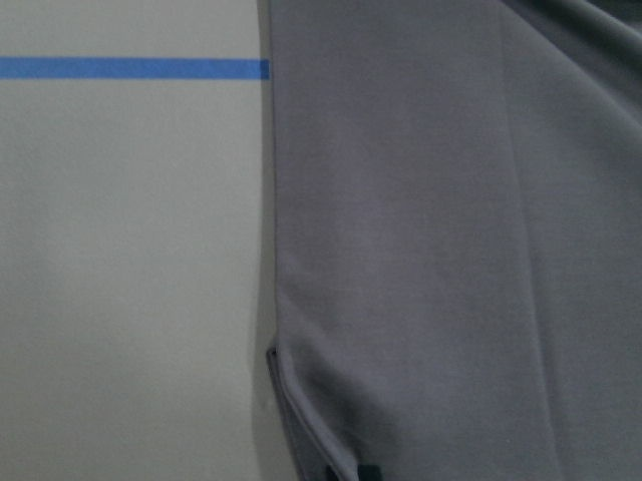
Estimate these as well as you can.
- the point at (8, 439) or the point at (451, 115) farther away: The point at (451, 115).
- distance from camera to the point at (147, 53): 7.9 in.
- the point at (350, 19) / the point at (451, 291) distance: 5.2 in.
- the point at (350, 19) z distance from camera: 8.5 in.
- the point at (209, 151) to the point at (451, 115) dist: 4.3 in.
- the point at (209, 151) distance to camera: 7.6 in.
